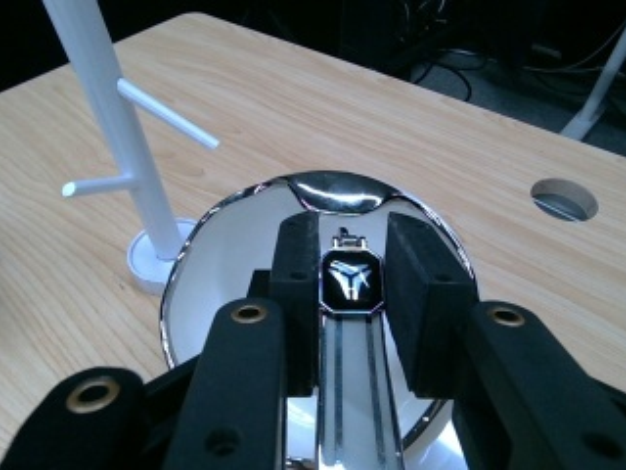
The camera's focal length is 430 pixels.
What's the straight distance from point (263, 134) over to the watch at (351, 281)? ~0.323 m.
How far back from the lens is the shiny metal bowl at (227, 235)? ~0.208 m.
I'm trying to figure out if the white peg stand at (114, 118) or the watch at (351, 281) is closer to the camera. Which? The watch.
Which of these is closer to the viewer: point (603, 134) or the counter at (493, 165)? The counter at (493, 165).
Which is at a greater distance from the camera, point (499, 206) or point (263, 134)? Point (263, 134).
